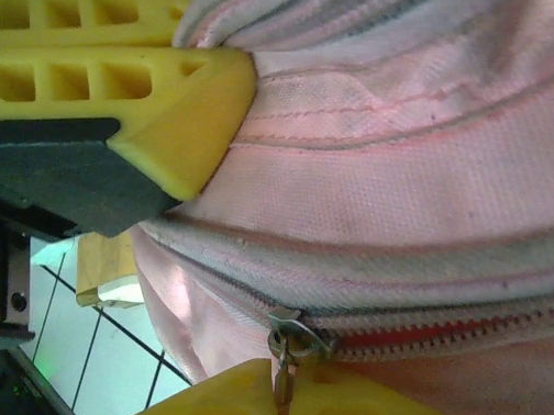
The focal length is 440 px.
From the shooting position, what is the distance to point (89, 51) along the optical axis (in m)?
0.096

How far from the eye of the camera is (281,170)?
97 mm

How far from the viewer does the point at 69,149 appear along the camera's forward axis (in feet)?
0.287

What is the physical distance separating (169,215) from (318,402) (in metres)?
0.067

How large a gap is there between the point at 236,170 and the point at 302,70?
1.10 inches

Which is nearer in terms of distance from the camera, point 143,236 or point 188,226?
point 188,226

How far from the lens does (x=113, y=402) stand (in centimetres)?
36.0

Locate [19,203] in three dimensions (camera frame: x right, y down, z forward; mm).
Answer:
(-67, -1, 112)

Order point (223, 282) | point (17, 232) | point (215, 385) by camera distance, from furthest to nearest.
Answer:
point (17, 232), point (223, 282), point (215, 385)

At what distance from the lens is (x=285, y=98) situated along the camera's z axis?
0.101 m

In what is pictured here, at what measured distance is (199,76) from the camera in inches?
3.80

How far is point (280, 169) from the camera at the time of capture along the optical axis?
97 millimetres

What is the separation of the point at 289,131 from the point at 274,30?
0.070ft

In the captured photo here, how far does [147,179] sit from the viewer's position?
101 millimetres

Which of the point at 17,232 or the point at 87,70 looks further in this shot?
the point at 17,232

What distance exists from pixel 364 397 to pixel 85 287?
31.3cm

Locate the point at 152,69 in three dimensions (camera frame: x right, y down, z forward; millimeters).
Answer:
(-27, -30, 96)

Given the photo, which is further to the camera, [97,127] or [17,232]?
[17,232]

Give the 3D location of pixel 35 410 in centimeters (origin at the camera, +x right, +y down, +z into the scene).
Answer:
(-24.1, 20.2, 41.9)

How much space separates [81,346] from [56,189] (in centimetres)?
36.4

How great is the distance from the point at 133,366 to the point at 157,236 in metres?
0.277

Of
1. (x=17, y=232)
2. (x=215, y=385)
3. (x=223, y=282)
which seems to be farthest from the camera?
(x=17, y=232)

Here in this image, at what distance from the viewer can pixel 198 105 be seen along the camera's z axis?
97mm
